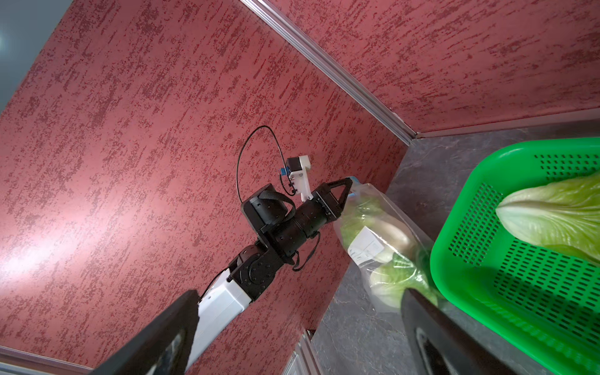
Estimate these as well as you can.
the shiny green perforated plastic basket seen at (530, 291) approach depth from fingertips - 15.8 cm
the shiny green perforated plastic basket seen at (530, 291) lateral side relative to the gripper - right
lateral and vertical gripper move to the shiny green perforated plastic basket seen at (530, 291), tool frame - right 35.4 cm, down 19.1 cm
